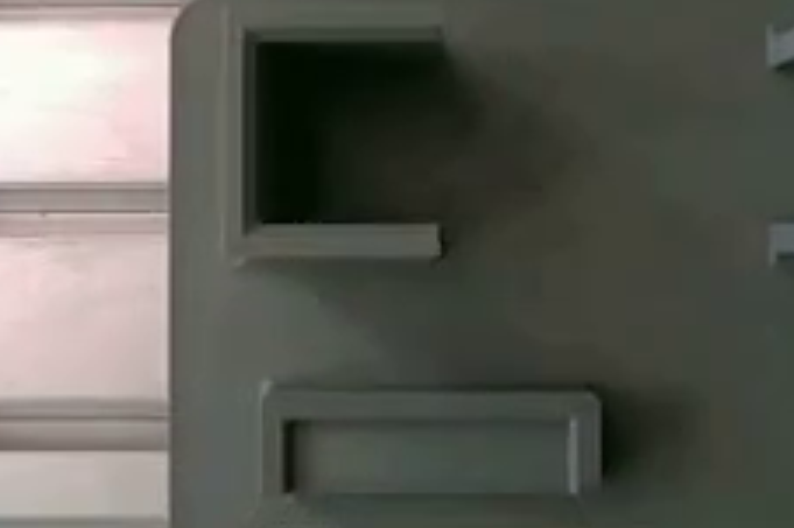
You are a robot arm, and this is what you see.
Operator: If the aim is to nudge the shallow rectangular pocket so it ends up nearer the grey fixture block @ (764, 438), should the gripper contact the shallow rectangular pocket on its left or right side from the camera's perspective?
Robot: left
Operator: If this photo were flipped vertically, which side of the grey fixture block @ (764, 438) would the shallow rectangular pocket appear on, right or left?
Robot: left
